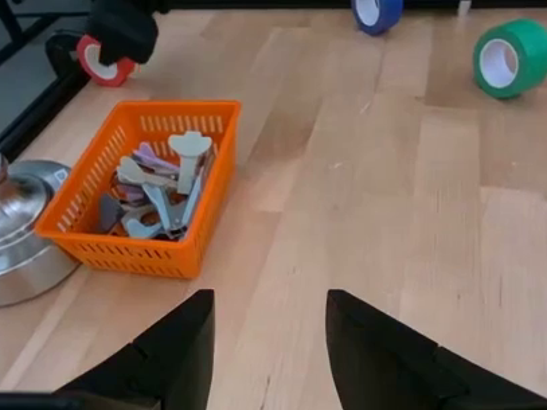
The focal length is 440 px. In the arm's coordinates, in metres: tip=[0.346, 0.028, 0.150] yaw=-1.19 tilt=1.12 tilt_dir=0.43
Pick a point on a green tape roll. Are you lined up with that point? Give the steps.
Green tape roll: at (510, 58)
Spot straight below the gripper: below the picture
Gap right in the picture ≈ 0.223 m
Gap up in the picture ≈ 0.301 m
Picture right, in the arm's axes = (cos(yaw), sin(yaw)) = (cos(-1.19), sin(-1.19)) = (0.372, -0.928)
Picture up, in the arm's axes = (-sin(yaw), cos(yaw)) = (0.928, 0.372)
Move = gap right × picture right + gap up × picture up = 0.223 × (0.372, -0.928) + 0.301 × (0.928, 0.372) = (0.362, -0.095) m
Goal = tip + move = (0.346, 0.028) + (0.362, -0.095) = (0.708, -0.067) m
Length of the move = √(0.362² + (-0.095)²) = 0.374 m
Lined up (within 0.02 m)? 0.374 ≥ 0.02, so no
